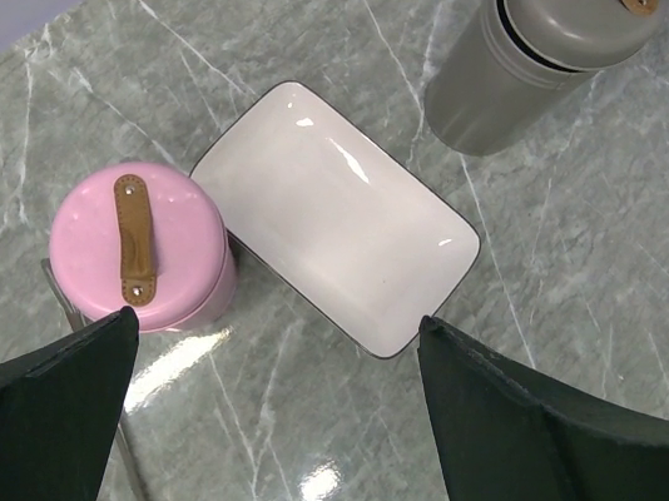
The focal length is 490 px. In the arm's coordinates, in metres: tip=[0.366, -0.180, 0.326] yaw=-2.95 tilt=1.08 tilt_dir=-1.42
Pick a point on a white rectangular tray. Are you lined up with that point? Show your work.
White rectangular tray: pixel (337, 226)
Spot straight below the gripper: (269, 350)
Gap right in the picture ≈ 0.061 m
Gap up in the picture ≈ 0.116 m
Picture right, in the arm's axes = (cos(yaw), sin(yaw)) = (cos(-2.95), sin(-2.95)) = (-0.982, -0.190)
Picture up, in the arm's axes = (-sin(yaw), cos(yaw)) = (0.190, -0.982)
Move = gap right × picture right + gap up × picture up = 0.061 × (-0.982, -0.190) + 0.116 × (0.190, -0.982) = (-0.038, -0.126) m
Goal = tip + move = (0.366, -0.180) + (-0.038, -0.126) = (0.328, -0.306) m
Length of the move = √((-0.038)² + (-0.126)²) = 0.132 m
Lined up (within 0.02 m)? 0.132 ≥ 0.02, so no
